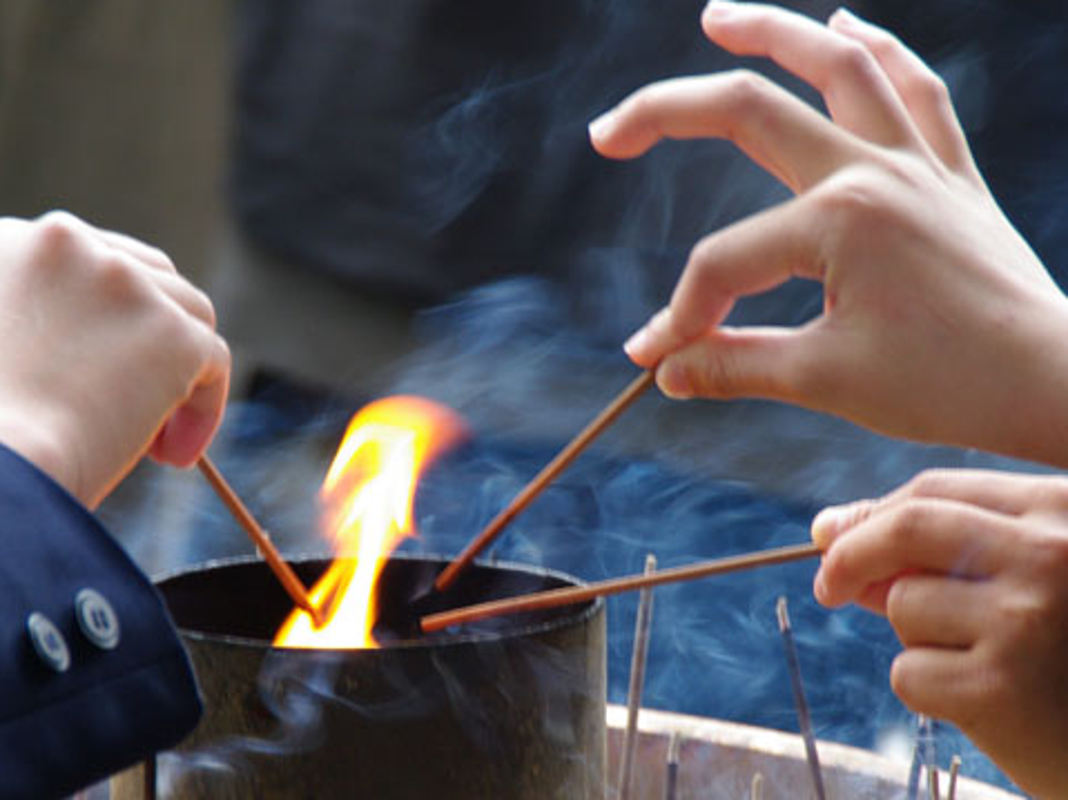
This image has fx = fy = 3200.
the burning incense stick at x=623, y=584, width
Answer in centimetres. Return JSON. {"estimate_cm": 0.3}
